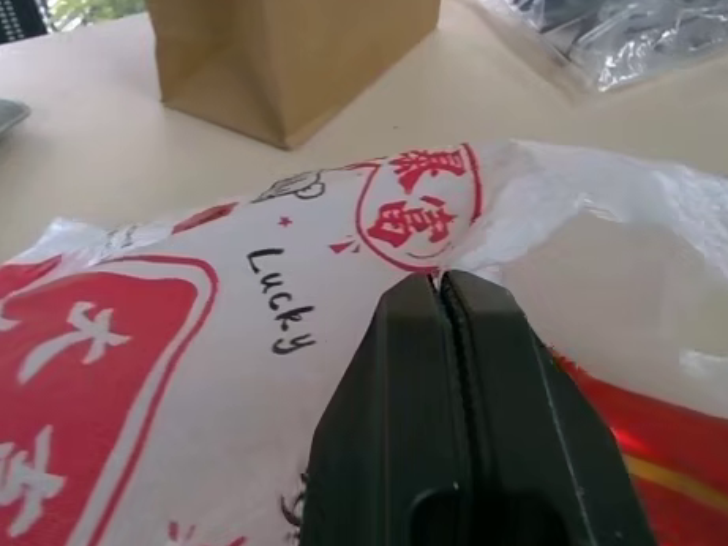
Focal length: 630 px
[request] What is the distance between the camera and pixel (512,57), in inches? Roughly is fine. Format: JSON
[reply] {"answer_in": 17}
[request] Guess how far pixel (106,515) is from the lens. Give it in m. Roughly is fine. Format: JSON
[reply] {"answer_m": 0.11}
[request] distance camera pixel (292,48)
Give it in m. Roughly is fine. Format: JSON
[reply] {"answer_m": 0.32}
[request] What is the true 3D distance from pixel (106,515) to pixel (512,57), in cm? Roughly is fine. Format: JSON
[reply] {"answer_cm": 41}
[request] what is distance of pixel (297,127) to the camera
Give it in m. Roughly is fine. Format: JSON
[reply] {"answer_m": 0.35}
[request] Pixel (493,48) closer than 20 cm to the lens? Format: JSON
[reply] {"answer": false}
